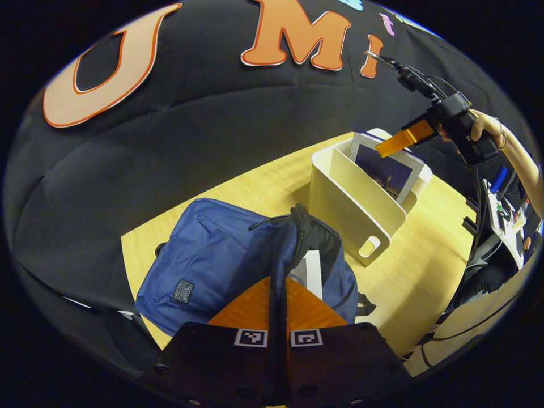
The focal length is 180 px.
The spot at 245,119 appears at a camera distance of 40 centimetres.
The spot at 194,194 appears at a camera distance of 49 centimetres.
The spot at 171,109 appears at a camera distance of 27 centimetres.
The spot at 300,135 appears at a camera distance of 58 centimetres.
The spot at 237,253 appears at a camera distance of 29 centimetres.
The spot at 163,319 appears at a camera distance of 17 centimetres.
